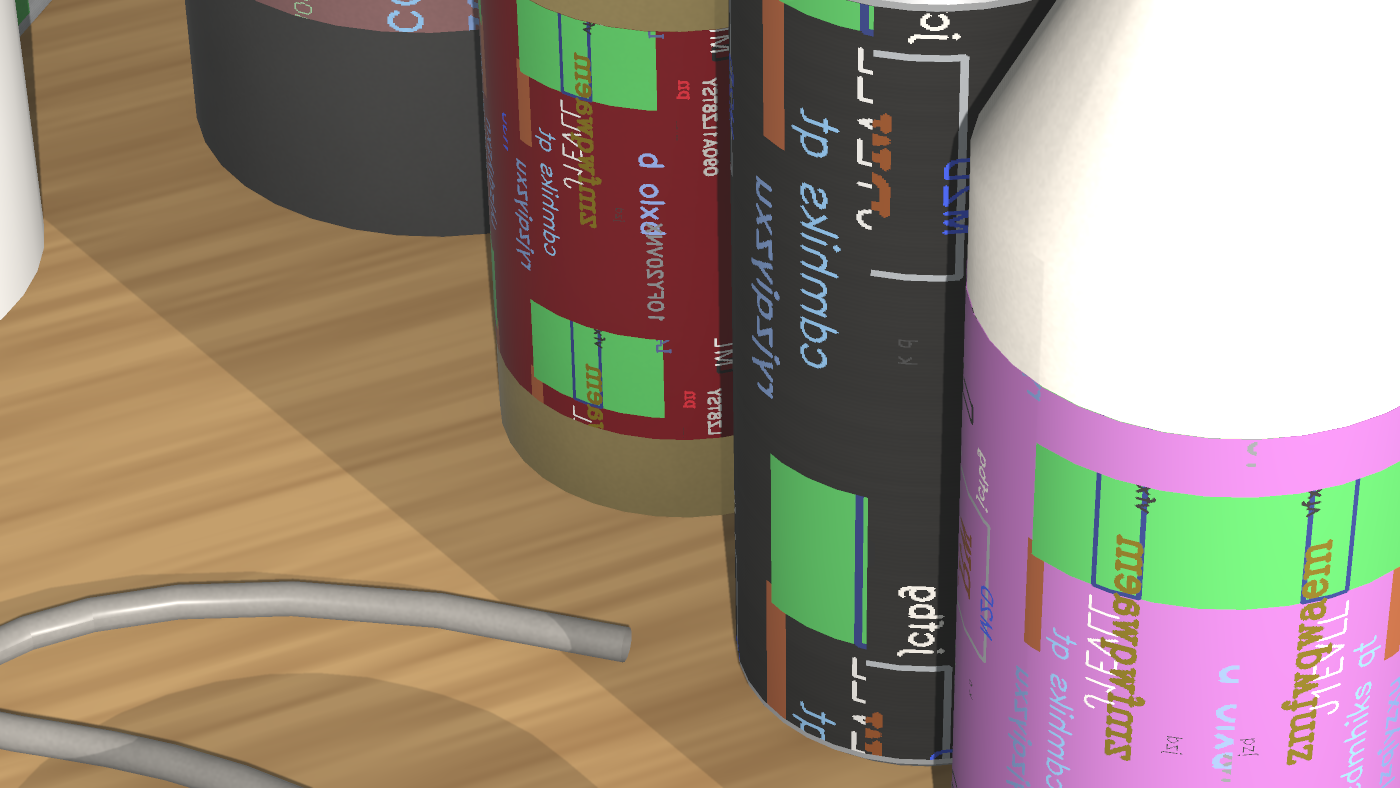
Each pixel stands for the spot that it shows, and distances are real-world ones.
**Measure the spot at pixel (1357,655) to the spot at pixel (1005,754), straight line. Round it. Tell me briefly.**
I'd say 2in.

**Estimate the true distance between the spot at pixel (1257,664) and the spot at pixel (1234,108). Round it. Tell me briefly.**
My estimate is 3in.

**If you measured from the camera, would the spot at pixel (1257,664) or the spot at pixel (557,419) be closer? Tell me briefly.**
That's the spot at pixel (1257,664).

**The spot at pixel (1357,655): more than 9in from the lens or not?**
Yes

